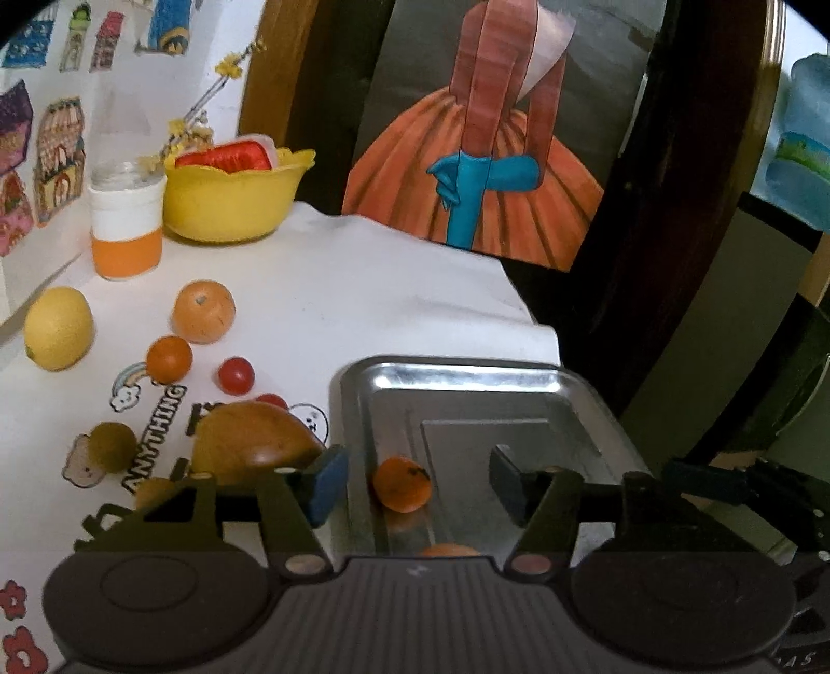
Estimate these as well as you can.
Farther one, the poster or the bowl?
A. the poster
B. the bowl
A
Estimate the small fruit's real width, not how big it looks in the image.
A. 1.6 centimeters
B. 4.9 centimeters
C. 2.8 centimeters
C
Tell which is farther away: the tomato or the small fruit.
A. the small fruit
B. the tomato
B
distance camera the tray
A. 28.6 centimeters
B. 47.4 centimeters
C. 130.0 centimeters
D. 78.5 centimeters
A
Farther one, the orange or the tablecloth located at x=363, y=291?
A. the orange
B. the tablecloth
B
